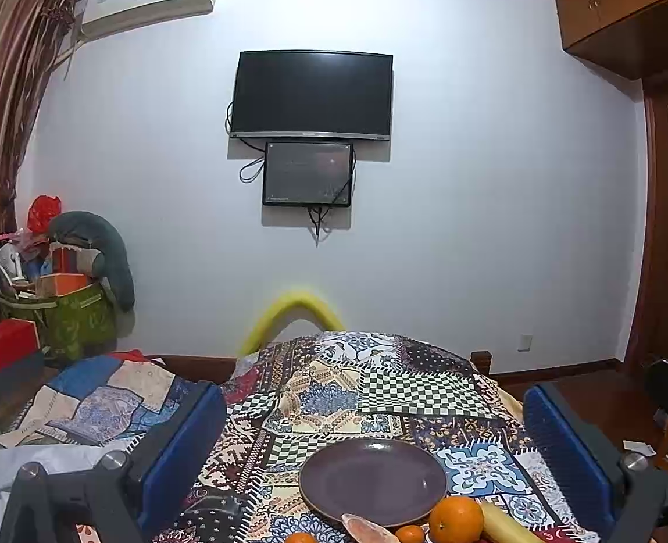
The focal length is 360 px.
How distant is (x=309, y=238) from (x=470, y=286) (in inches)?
33.01

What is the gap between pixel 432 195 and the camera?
1.634 m

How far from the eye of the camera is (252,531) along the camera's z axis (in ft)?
1.043

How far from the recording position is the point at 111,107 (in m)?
1.490

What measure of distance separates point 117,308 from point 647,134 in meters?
3.274

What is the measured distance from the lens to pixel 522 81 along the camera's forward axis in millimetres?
1532

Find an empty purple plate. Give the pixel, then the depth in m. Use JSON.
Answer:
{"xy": [373, 481], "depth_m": 0.422}

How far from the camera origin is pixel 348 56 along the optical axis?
1.440 m

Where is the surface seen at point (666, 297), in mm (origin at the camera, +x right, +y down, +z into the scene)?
(1932, 140, 1411)

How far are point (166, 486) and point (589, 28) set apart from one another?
2230mm

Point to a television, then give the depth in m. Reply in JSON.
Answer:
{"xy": [312, 95], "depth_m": 1.467}

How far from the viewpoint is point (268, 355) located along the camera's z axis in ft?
2.995

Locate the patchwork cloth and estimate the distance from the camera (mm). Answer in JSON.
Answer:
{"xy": [375, 402], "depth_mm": 667}

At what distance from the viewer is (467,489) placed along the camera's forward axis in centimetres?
38.1

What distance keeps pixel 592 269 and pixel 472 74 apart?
1.327m

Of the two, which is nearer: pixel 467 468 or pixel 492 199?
pixel 467 468

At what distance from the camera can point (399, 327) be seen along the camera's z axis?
174.3cm

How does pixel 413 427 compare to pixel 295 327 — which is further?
pixel 295 327

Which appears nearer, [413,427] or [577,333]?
[413,427]

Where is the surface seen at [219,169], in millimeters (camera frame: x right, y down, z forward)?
(-546, -477, 1580)
